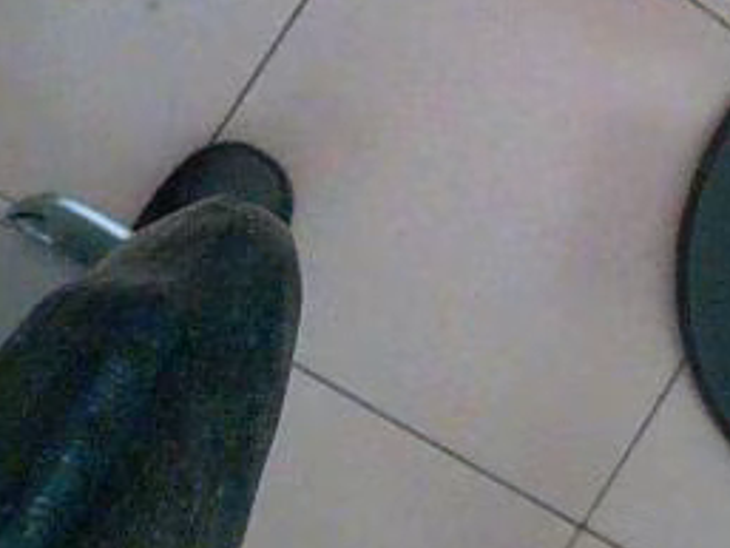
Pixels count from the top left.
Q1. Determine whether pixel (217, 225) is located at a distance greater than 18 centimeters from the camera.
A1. no

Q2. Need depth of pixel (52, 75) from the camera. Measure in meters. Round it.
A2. ~0.64 meters

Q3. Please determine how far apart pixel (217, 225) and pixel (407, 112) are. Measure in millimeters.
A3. ~561 millimeters

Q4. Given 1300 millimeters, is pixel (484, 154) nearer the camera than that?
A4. yes

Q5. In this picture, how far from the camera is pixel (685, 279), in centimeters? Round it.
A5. ~67 centimeters

